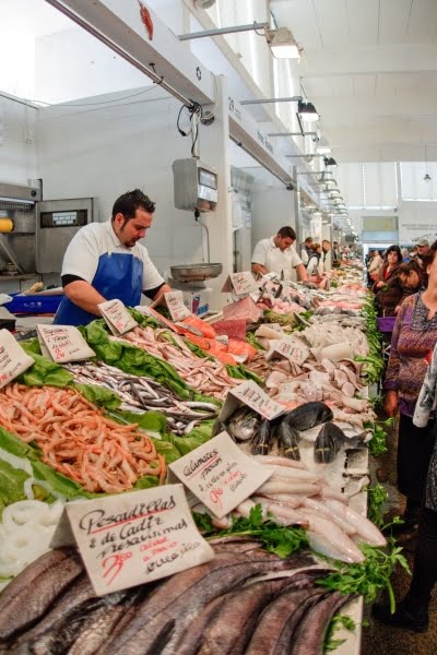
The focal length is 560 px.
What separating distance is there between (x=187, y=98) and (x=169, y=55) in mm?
1484

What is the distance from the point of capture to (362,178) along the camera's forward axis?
38.9 metres

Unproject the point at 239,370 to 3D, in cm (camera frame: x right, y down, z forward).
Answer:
(15, 29, 383)

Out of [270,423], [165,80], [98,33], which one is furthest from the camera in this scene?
[165,80]

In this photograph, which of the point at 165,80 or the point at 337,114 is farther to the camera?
the point at 337,114

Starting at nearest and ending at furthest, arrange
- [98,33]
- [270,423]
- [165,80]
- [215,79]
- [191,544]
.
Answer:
[191,544]
[270,423]
[98,33]
[165,80]
[215,79]

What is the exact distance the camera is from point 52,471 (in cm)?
201

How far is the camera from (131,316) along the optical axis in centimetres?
393

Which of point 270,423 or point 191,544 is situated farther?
point 270,423

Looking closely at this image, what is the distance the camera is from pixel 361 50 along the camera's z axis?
14266mm

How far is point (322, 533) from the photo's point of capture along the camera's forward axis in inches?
70.7

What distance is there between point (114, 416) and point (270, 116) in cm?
992

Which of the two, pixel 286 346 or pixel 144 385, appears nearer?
pixel 144 385

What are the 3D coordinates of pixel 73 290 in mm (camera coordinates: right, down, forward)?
(-1115, -282, 4332)

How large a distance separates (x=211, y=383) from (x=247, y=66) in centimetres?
867

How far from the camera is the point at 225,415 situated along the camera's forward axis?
266 centimetres

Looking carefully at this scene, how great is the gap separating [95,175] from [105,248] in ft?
12.3

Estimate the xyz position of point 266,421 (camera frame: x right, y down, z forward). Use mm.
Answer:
(222, 441, 2623)

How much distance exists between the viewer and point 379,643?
10.1 ft

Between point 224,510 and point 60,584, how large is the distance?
61 cm

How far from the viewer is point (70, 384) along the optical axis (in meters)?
2.70

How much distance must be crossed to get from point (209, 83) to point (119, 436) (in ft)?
17.7

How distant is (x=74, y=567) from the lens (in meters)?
1.44
